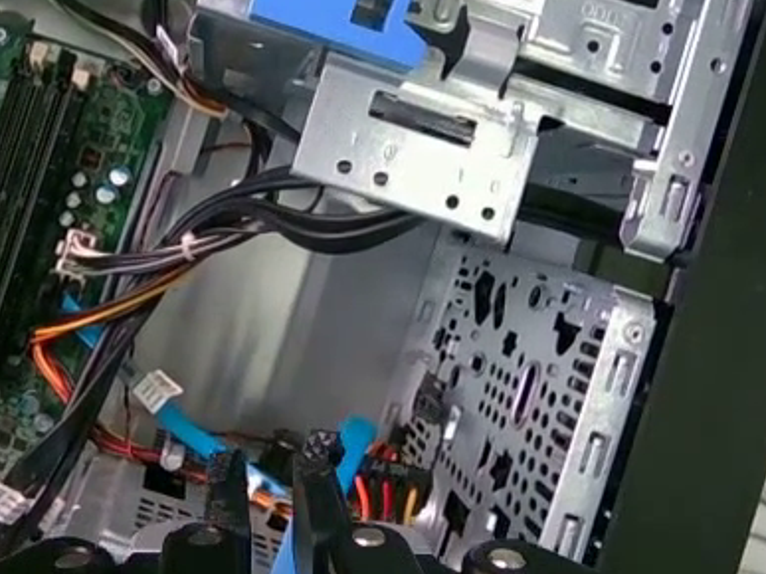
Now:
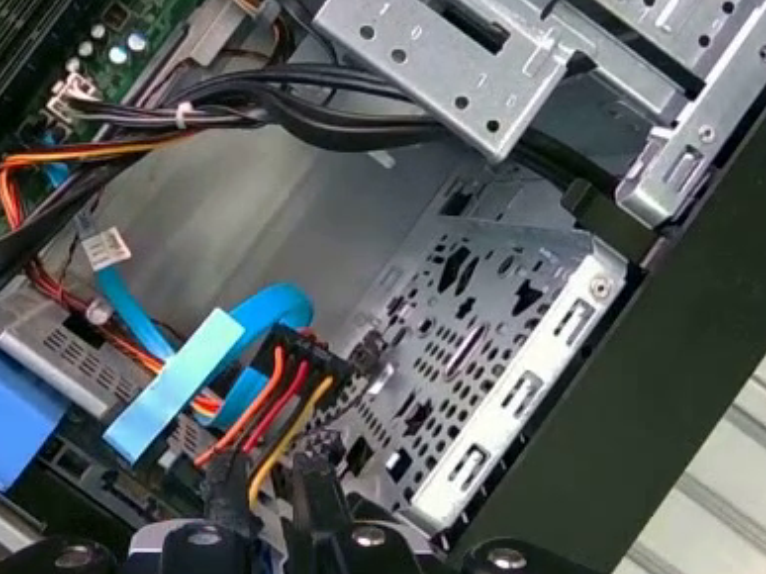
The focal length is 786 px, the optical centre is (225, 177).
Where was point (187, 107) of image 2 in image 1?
[190, 239]
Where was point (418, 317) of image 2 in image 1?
[466, 353]
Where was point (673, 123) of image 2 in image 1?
[653, 153]
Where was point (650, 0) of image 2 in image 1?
[594, 46]
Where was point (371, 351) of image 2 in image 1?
[432, 397]
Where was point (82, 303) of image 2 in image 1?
[153, 453]
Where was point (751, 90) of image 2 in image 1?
[714, 105]
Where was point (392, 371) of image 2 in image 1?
[460, 413]
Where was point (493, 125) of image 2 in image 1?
[488, 213]
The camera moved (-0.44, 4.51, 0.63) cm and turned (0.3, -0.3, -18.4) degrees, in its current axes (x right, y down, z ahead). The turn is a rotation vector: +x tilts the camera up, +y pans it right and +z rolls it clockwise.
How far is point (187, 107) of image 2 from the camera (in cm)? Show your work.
In image 1: (190, 239)
Lens distortion: small
Corrected for the turn = (190, 239) rotated by (-0.3, 0.3, 18.4) degrees = (176, 229)
Shift in y = 229 - 107 = 122 px
Pixels from centre = 229 - 177 = 52 px
Depth = (focal length * move down - pixels from centre * move ahead) / shift = (786 * 4.51 - 52 * 0.63) / 122 = (3544.86 - 32.76) / 122 = 3512.1 / 122 = 28.8 cm
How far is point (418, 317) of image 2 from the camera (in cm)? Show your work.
In image 1: (466, 353)
Lens distortion: small
Corrected for the turn = (466, 353) rotated by (-0.3, 0.3, 18.4) degrees = (402, 425)
Shift in y = 425 - 317 = 108 px
Pixels from centre = 425 - 177 = 248 px
Depth = (focal length * move down - pixels from centre * move ahead) / shift = (786 * 4.51 - 248 * 0.63) / 108 = (3544.86 - 156.24) / 108 = 3388.62 / 108 = 31.4 cm
